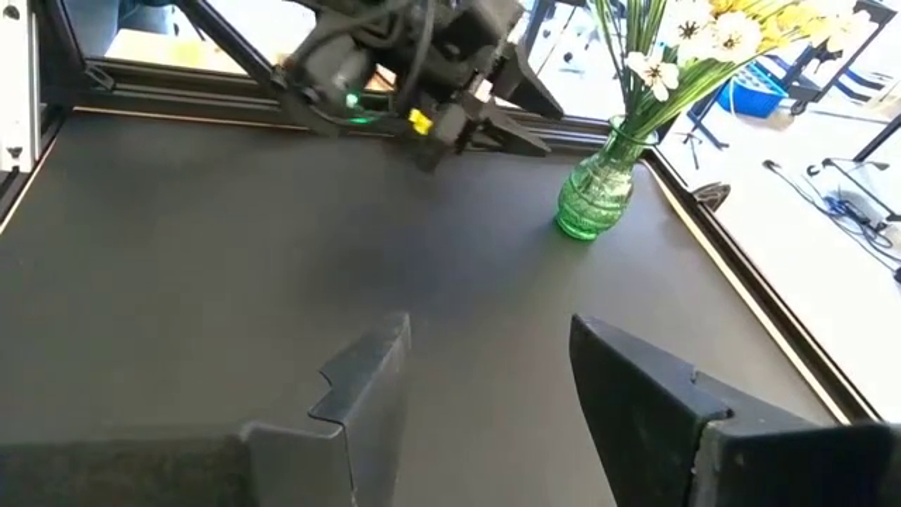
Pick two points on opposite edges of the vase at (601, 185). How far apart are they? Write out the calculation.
Actual span ≈ 12.4 cm
Edges: (572, 235), (631, 134)
Span in the image = √((631 − 572)² + (235 − 134)²) = 117 px
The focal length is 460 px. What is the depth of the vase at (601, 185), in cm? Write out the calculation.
Depth = focal length × actual span / span in the image = 460 × 12.4 / 117 = 48.8 cm
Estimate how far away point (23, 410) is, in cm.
27.8
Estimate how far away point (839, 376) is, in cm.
45.3
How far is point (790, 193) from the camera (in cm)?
283.7
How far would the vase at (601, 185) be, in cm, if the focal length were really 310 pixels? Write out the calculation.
Depth = focal length × actual span / span in the image = 310 × 12.4 / 117 = 32.9 cm
